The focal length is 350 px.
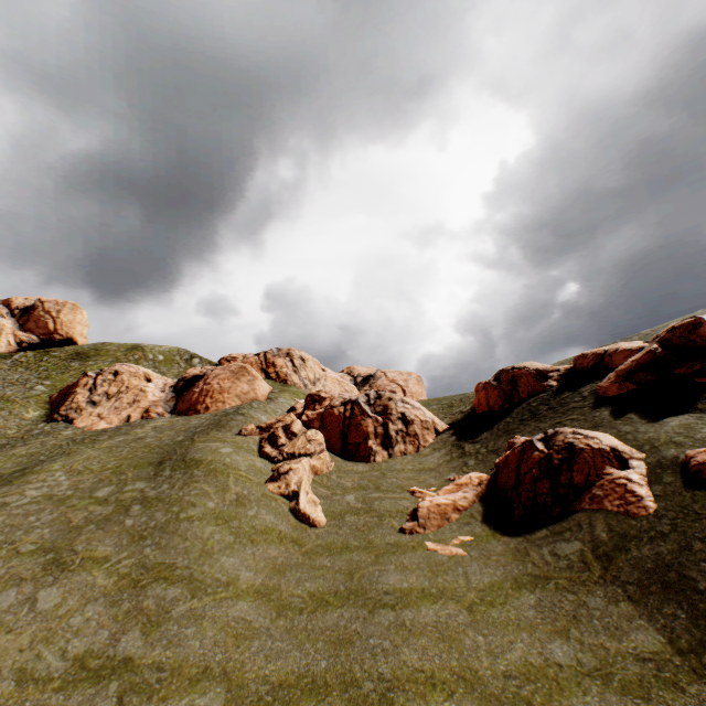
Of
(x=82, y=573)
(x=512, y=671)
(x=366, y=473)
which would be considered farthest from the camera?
(x=366, y=473)

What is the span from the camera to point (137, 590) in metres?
12.3

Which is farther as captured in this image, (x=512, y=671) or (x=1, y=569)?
(x=1, y=569)

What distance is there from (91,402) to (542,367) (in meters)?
42.5

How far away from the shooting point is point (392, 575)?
12.8 meters

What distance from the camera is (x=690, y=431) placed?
556 inches

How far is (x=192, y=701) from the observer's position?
8672mm

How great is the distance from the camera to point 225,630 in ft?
35.2

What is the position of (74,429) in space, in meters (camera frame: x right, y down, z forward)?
(-24.71, 6.80, 31.31)

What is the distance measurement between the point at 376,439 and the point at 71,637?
65.5ft

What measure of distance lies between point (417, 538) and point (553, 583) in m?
5.49

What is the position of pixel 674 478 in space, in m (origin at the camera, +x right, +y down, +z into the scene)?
(11.27, 4.39, 12.37)

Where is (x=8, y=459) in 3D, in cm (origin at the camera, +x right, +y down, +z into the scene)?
(-2411, 744, 2469)

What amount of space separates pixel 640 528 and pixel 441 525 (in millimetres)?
7297

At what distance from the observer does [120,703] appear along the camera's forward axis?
8688mm

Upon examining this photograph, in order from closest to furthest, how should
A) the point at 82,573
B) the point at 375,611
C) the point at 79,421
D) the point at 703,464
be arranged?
the point at 375,611, the point at 703,464, the point at 82,573, the point at 79,421

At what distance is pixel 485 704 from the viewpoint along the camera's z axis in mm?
7816

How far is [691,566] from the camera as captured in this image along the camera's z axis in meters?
9.45

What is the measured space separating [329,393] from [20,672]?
2492 centimetres

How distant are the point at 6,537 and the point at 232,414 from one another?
1572 centimetres

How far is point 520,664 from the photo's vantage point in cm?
862

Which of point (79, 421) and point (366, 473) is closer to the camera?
point (366, 473)

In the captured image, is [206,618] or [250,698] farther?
[206,618]
